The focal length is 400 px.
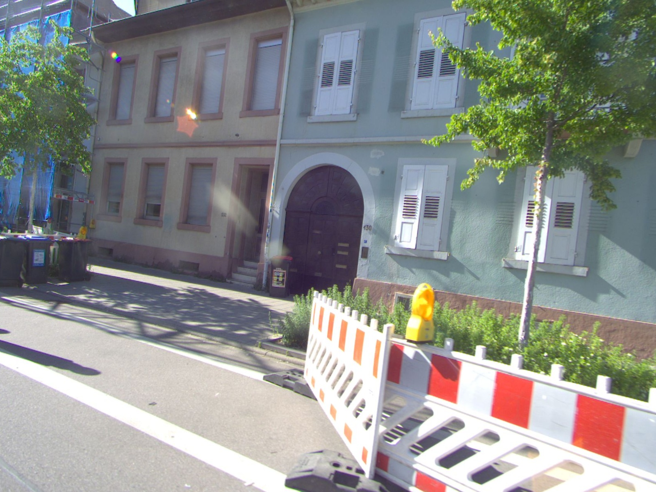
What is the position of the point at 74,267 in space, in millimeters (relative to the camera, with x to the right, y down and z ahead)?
(-6244, 522, 9826)

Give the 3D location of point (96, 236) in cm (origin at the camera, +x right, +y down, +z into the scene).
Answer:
(-901, -35, 1562)

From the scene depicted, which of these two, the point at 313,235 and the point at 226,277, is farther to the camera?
the point at 226,277

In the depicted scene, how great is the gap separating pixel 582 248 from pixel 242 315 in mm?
7055

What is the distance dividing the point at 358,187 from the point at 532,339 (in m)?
6.46

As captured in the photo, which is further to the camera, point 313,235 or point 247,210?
point 247,210

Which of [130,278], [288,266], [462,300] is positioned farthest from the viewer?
[130,278]

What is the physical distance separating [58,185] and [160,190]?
614 centimetres

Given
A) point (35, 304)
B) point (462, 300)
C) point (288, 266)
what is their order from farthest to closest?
1. point (288, 266)
2. point (462, 300)
3. point (35, 304)

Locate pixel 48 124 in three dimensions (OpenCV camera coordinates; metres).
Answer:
(-6.96, -2.92, 10.03)

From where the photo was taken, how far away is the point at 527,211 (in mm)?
8827

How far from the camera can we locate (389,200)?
33.7 feet

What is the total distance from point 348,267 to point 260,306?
2.68 meters

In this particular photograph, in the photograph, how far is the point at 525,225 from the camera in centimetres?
883

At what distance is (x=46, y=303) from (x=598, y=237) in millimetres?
10976

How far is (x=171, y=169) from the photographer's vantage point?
45.7 ft

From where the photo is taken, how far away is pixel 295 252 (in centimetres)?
1173

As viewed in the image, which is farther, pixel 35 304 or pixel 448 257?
pixel 448 257

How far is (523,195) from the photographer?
29.2ft

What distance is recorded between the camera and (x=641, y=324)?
7.82 m

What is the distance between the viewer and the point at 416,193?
9928mm

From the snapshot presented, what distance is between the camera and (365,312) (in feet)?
21.0

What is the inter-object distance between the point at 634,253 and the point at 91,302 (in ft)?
35.5
